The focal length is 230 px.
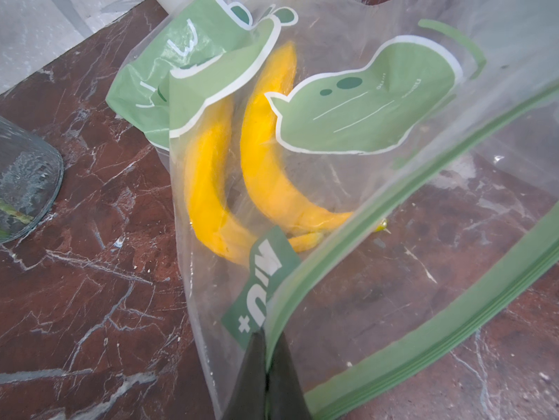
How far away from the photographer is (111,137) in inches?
10.68

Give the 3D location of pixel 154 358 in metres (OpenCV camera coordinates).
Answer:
(-0.096, 0.107, 0.176)

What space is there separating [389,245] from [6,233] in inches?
14.63

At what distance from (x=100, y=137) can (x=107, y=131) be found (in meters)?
0.011

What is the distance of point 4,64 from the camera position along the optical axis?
1.206 ft

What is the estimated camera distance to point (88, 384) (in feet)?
0.590

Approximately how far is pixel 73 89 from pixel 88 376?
35.0cm

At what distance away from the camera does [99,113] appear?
291mm

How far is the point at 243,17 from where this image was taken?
21.2 cm

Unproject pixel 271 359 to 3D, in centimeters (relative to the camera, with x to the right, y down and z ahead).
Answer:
(-0.3, 4.6, 7.8)

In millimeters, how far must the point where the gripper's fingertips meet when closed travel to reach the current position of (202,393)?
109

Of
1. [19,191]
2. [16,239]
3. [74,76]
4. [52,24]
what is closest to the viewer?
[19,191]

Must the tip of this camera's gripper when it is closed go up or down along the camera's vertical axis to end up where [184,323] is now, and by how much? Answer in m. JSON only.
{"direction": "down", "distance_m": 0.033}

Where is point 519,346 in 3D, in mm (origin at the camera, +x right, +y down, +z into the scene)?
(136, 72, 140)

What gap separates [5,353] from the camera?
8.02 inches

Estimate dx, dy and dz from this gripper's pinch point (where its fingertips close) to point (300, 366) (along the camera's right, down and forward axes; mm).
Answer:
(18, 43, 55)

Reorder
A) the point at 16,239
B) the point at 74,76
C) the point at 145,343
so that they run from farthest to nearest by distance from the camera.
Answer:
the point at 74,76 → the point at 16,239 → the point at 145,343

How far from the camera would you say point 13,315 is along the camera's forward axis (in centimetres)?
21.6

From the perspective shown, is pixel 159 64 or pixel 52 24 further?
pixel 52 24

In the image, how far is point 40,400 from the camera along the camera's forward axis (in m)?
0.183

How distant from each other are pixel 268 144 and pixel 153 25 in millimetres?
317

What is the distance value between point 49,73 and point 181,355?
455mm

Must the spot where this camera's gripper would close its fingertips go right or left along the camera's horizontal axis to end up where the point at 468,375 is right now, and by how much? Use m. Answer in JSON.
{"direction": "right", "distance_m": 0.112}

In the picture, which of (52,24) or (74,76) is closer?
(74,76)

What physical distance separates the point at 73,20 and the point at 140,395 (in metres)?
0.522

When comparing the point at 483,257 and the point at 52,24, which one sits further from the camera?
the point at 52,24

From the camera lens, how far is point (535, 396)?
0.132 m
